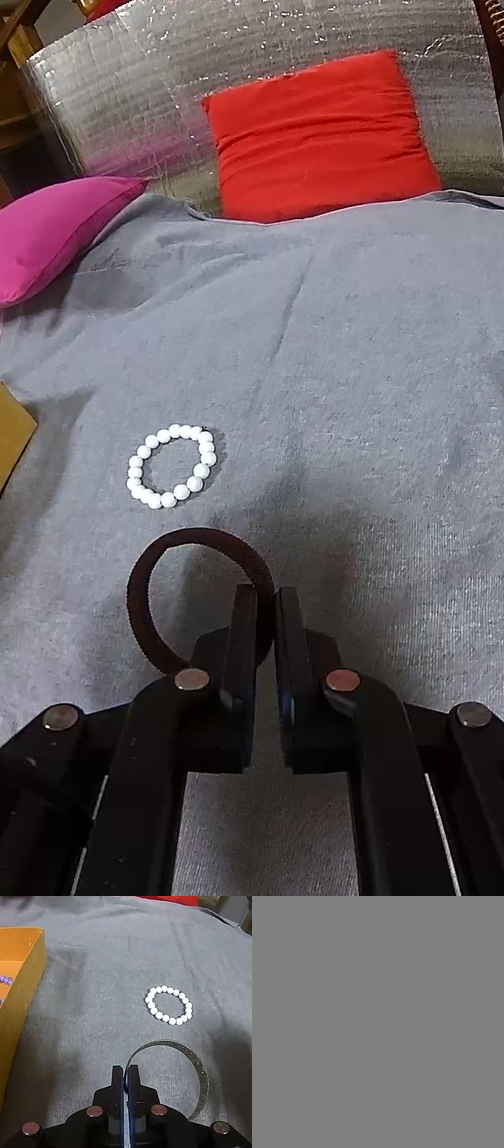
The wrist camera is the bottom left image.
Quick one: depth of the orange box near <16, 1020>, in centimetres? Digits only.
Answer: 19.3
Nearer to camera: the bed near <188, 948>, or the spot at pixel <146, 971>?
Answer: spot at pixel <146, 971>
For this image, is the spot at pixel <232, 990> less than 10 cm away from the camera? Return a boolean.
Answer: False
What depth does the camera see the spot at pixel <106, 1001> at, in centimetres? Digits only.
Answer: 26.2
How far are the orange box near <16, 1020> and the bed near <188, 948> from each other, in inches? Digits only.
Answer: 13.6
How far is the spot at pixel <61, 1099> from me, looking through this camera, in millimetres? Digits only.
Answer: 178
